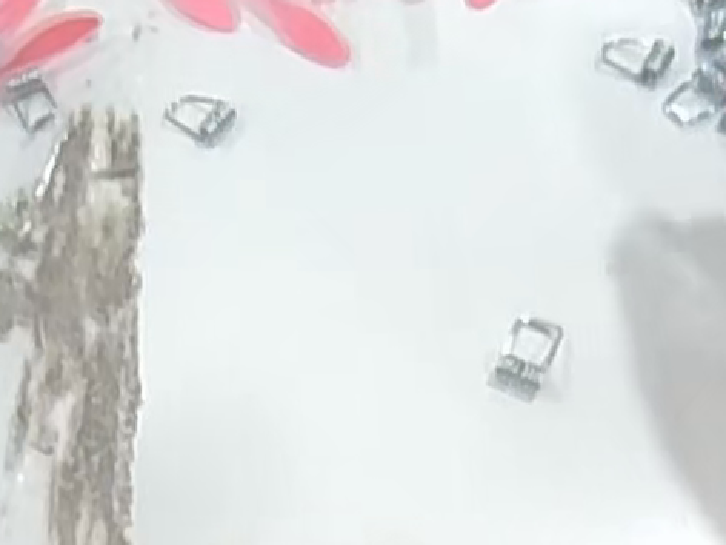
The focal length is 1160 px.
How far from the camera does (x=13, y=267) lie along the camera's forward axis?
13.97 inches

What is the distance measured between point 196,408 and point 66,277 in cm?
6.2

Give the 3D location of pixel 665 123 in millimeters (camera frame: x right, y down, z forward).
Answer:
(98, -49, 389)

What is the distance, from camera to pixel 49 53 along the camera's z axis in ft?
1.30

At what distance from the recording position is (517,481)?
318 millimetres

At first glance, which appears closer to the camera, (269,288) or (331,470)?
(331,470)

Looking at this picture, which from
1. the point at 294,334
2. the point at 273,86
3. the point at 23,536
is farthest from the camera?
the point at 273,86

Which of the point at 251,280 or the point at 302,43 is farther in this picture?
the point at 302,43

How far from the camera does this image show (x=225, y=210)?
1.209 feet

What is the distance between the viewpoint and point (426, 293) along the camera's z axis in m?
0.35

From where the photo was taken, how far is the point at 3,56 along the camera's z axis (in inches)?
15.47

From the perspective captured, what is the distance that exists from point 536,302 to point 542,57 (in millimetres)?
100

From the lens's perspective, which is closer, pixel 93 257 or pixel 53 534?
pixel 53 534

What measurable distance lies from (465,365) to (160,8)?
17.7 cm

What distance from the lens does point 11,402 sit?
33.0cm

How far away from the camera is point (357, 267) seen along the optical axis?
35.8 cm

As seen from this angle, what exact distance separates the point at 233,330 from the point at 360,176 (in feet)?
0.23

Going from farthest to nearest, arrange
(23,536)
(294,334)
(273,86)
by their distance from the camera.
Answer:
(273,86) → (294,334) → (23,536)

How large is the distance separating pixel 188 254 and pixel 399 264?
0.07 m

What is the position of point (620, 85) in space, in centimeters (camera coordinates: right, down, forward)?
(8.6, -6.3, 39.9)

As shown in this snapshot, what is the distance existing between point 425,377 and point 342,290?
0.04 m

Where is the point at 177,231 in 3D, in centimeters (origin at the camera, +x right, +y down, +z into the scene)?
(-5.9, -1.3, 36.4)
